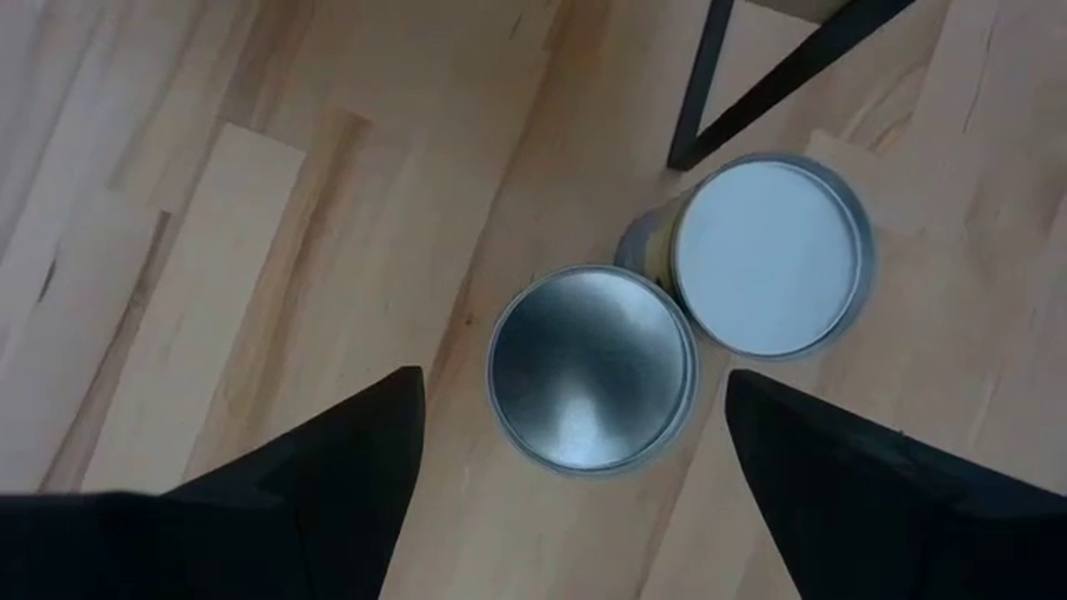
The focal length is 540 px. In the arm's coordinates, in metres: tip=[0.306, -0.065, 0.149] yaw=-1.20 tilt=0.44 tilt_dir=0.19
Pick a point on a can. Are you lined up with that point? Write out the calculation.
Can: at (594, 370)
Spot straight below the gripper: (553, 380)
Offset right in the picture ~ 0.013 m
Offset up in the picture ~ 0.003 m
Picture right, in the arm's axes = (cos(yaw), sin(yaw)) = (cos(-1.20), sin(-1.20)) = (0.362, -0.932)
Picture up, in the arm's axes = (-sin(yaw), cos(yaw)) = (0.932, 0.362)
Move = offset right * picture right + offset up * picture up = 0.013 * (0.362, -0.932) + 0.003 * (0.932, 0.362) = (0.008, -0.011) m
Target = tip + move = (0.306, -0.065) + (0.008, -0.011) = (0.314, -0.076) m
Length of the move = sqrt(0.008**2 + (-0.011)**2) = 0.014 m
Lined up (within 0.02 m)? 0.014 < 0.02, so yes
